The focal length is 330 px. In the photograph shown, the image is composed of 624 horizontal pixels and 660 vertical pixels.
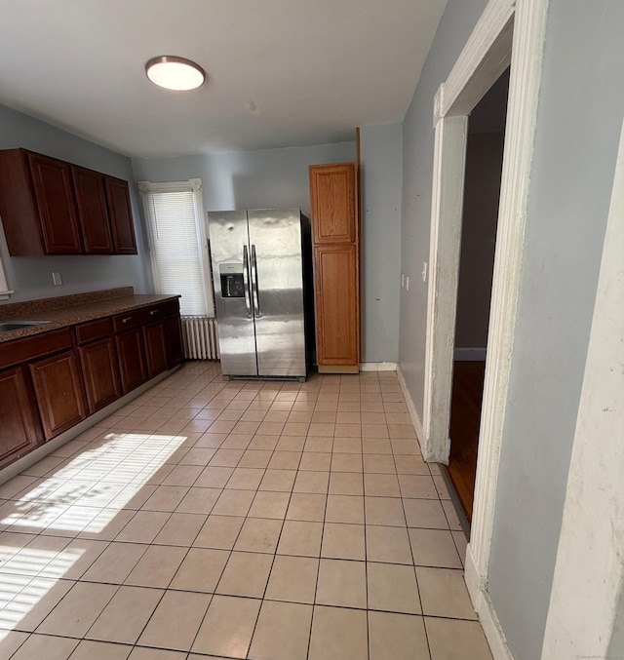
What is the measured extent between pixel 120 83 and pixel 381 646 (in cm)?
346

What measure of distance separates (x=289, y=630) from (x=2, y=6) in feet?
10.1

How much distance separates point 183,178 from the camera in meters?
4.12

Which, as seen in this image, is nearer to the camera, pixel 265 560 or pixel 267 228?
pixel 265 560

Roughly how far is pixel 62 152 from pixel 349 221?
9.27 feet

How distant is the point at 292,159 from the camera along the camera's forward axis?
3877 mm

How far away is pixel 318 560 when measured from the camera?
4.90 feet

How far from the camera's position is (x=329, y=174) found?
10.6ft

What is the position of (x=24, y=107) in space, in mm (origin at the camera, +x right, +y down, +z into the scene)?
(-2325, -1800, 2711)

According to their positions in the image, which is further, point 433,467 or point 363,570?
point 433,467

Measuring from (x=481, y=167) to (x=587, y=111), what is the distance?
3318mm

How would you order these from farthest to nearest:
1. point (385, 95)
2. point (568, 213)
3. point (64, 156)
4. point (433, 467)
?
point (64, 156), point (385, 95), point (433, 467), point (568, 213)

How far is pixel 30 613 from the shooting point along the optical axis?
4.34 ft

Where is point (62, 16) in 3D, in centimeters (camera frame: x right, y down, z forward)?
(-128, -161, 172)

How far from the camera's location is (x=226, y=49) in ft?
6.61

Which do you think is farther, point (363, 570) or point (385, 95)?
point (385, 95)

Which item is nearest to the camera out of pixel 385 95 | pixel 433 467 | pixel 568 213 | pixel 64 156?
pixel 568 213

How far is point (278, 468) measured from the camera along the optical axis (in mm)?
2145

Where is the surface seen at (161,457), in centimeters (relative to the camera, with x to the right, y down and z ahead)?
(-104, 89, 232)

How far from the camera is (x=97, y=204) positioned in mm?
3221

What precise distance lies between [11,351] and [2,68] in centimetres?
183

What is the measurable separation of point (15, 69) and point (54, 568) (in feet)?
9.72

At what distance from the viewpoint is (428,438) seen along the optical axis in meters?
2.12
